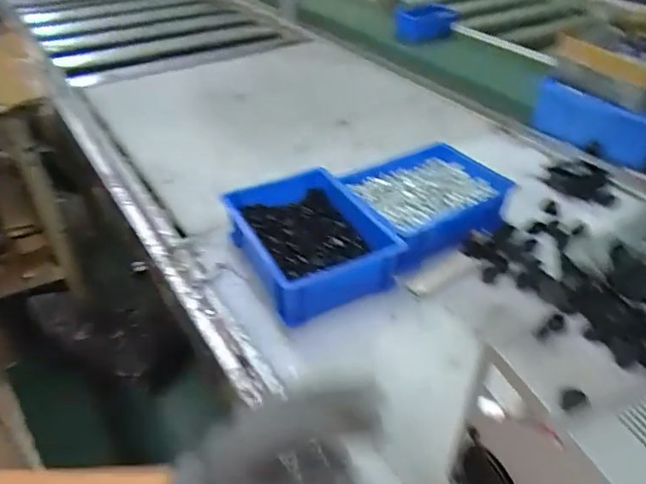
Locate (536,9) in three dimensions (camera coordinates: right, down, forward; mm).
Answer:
(665, -724, 1609)

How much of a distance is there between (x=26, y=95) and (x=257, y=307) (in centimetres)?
76.7

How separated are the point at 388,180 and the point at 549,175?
10.58 inches

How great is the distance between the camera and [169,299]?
2.026 ft

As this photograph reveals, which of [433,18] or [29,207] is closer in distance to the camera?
[29,207]

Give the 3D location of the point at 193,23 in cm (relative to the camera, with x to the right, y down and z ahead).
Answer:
(-35.4, -59.9, 142.9)

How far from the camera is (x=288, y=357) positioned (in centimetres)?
52.1

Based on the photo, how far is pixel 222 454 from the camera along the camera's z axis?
1.176ft

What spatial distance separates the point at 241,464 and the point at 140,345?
1156mm

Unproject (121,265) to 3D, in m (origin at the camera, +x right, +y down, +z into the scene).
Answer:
(-0.602, 0.070, 1.559)

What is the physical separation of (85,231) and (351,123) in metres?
0.963

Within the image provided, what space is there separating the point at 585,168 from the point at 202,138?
0.729 meters

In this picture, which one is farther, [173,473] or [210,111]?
[210,111]

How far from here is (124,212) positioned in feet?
2.341

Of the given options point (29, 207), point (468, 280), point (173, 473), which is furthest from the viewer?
point (29, 207)

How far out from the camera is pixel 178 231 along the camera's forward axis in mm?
694

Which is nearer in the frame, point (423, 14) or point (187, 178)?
point (187, 178)

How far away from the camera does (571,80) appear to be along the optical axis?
85.2 centimetres

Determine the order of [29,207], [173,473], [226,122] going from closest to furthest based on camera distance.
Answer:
[173,473], [226,122], [29,207]

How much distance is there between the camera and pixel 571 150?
838mm

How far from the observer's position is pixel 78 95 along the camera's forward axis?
1037 millimetres

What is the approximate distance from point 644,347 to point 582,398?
0.097 meters

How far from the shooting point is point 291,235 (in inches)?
24.52
